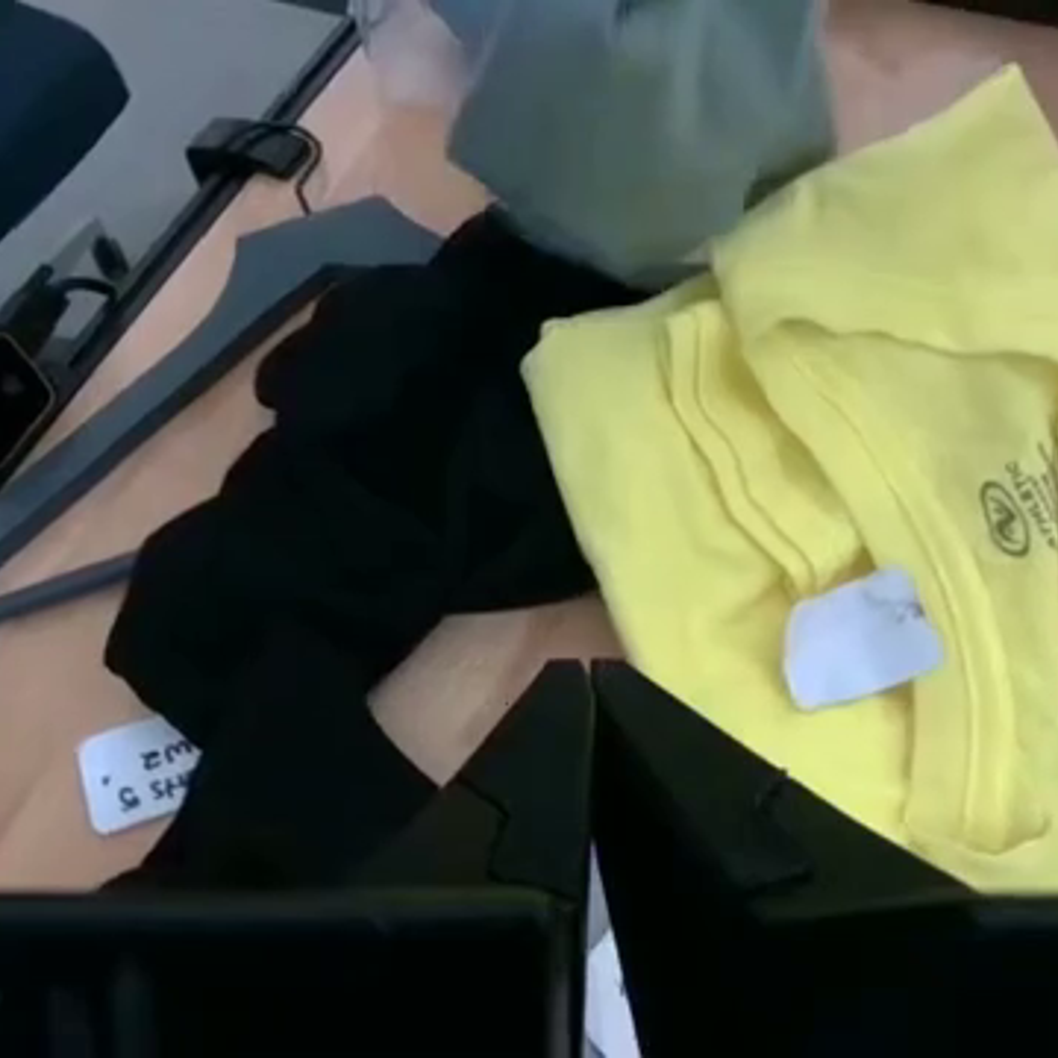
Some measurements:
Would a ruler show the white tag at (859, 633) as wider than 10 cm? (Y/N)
N
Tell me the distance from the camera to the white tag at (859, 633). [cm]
around 29.5 cm
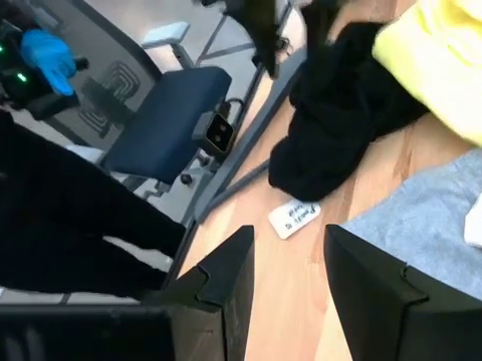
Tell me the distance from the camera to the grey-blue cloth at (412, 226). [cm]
around 26.0 cm
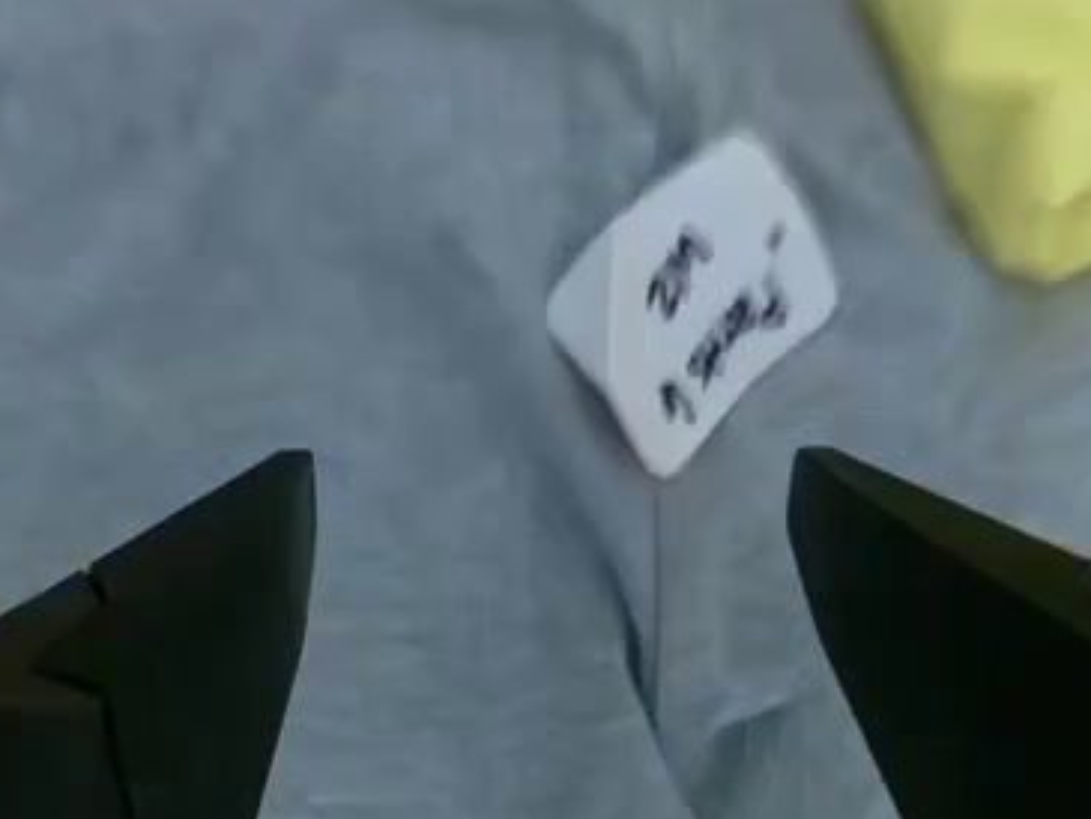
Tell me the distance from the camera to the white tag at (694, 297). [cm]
around 14.7 cm
